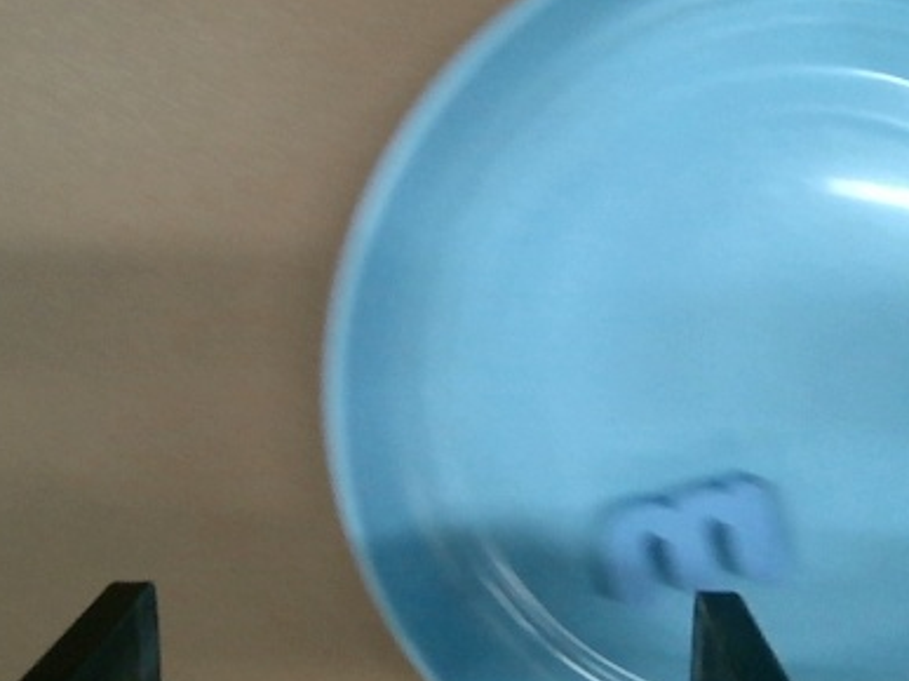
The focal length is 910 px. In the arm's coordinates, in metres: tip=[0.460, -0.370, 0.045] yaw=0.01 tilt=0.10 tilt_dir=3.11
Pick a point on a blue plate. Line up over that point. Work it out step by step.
Blue plate: pixel (677, 245)
Spot straight below the gripper: (454, 557)
Error right in the image ≈ 0.049 m
Error up in the image ≈ 0.068 m
Image right, in the arm's axes = (cos(yaw), sin(yaw)) = (cos(0.01), sin(0.01)) = (1.000, 0.010)
Image up, in the arm's axes = (-sin(yaw), cos(yaw)) = (-0.010, 1.000)
Move = error right × image right + error up × image up = 0.049 × (1.000, 0.010) + 0.068 × (-0.010, 1.000) = (0.048, 0.068) m
Target = tip + move = (0.460, -0.370) + (0.048, 0.068) = (0.508, -0.302) m
Length of the move = √(0.048² + 0.068²) = 0.083 m
Lined up before moving (within 0.02 m)? 0.083 ≥ 0.02, so no
